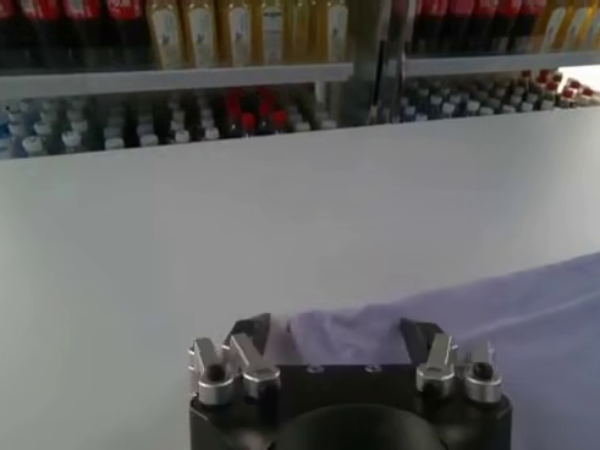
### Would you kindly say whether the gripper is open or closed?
It is open.

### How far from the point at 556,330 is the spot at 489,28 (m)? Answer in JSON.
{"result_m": 1.024}

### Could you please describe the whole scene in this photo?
A black gripper with silver metal parts is held over a plain white surface, with a pale purple cloth lying near its jaws and stretching off to the right. In the background, shelves hold rows of bottles, some with dark contents and red labels and others with yellowish contents.

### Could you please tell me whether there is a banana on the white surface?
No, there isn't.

